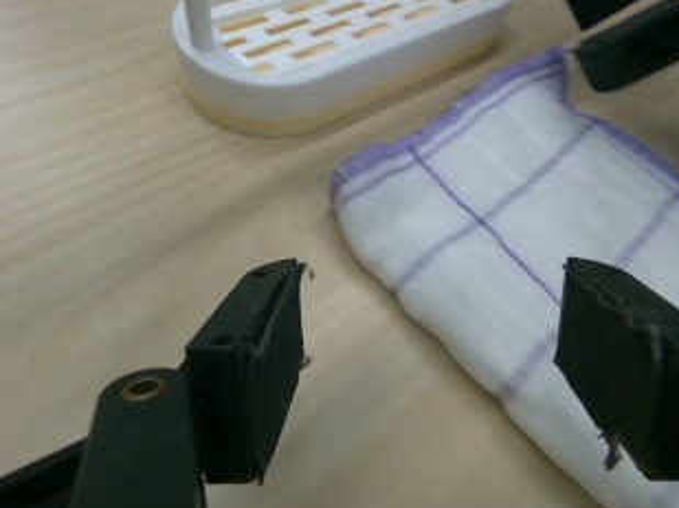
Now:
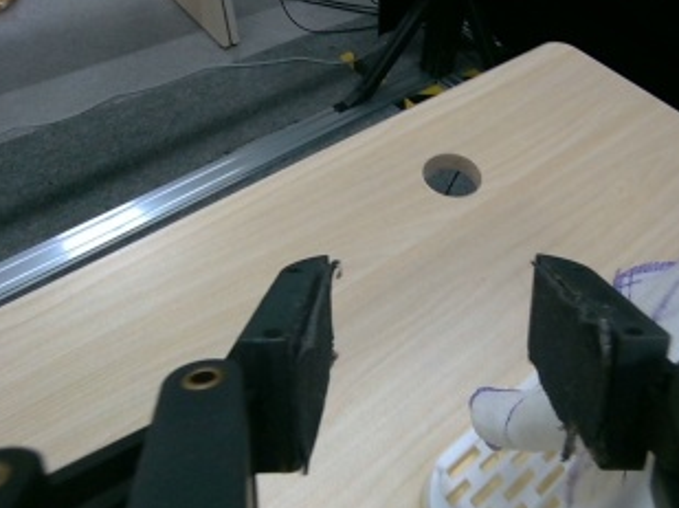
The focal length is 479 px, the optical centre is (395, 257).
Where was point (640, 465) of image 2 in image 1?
on the gripper
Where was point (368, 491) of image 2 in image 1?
[109, 53]
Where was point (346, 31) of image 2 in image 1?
out of view
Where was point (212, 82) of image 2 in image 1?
out of view
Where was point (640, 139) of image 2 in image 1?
out of view
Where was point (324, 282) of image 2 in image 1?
on the gripper
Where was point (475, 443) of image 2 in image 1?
[263, 9]
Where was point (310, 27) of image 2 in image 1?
out of view
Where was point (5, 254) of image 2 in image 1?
out of view
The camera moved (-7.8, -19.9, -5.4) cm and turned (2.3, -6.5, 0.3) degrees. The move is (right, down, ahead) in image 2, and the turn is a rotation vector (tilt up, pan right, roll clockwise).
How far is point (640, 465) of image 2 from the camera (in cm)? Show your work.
In image 1: it moves with the camera, so can't triangulate
Estimated depth ≈ 7.4 cm
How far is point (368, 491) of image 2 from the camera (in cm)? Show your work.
In image 1: (109, 53)
Lens distortion: small
Corrected for the turn = (109, 53) rotated by (-2.3, 6.5, -0.3) degrees = (181, 87)
Shift in y = 87 − 491 = -404 px
Pixels from centre = 87 − 257 = -170 px
Depth = (focal length × move down − pixels from centre × move ahead) / shift = (479 × (-19.9) − (-170) × (-5.4)) / (-404) = (-9532.1 − 918) / (-404) = -10450.1 / (-404) = 25.9 cm
